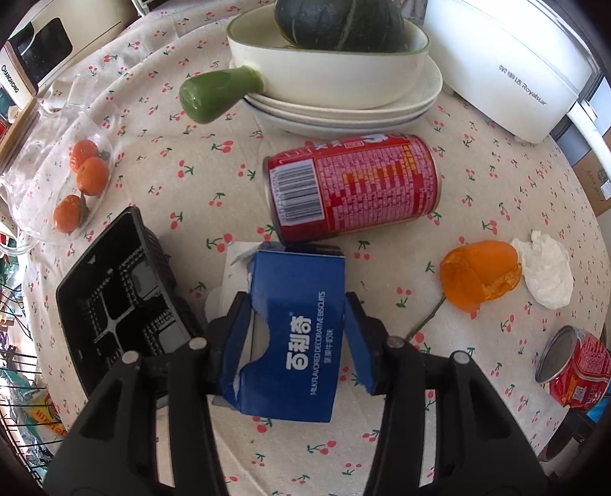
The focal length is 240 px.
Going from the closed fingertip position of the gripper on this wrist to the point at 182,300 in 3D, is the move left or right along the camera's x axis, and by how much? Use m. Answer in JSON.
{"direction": "left", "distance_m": 0.065}

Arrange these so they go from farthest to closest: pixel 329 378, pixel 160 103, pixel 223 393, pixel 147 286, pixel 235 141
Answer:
pixel 160 103 > pixel 235 141 > pixel 147 286 > pixel 329 378 > pixel 223 393

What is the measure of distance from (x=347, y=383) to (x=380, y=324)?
5.5cm

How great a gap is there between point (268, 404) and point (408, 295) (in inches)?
3.87

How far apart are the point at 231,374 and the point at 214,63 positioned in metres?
0.301

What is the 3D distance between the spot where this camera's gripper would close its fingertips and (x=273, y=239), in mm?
40

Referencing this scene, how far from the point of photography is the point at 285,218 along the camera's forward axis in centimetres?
10.5

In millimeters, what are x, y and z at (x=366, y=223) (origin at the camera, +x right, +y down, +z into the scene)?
(34, -9, 109)

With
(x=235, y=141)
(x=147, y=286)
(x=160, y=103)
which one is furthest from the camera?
(x=160, y=103)

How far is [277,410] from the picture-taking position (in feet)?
0.302

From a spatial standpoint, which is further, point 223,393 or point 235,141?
point 235,141

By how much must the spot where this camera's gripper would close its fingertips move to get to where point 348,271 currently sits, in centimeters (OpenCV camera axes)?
(3.1, -1.7, 0.4)

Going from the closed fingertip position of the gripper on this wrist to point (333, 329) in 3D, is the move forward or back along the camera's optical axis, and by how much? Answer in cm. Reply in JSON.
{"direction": "back", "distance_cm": 2.6}

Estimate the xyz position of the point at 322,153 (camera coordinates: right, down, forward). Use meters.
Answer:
(0.012, -0.040, 0.102)

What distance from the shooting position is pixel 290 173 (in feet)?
0.332

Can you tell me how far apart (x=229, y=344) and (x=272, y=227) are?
81mm

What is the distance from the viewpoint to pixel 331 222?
106mm

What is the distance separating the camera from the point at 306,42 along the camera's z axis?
11.5 centimetres

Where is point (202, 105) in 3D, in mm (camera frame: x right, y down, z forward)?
(-49, -71, 102)

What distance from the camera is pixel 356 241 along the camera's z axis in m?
0.139

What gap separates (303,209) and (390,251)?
0.066 meters

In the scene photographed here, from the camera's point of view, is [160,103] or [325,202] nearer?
[325,202]

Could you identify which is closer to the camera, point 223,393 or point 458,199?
point 223,393

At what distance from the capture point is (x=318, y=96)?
117 mm

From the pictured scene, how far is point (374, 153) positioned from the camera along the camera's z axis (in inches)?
3.85

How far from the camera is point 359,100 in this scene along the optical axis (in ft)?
0.381
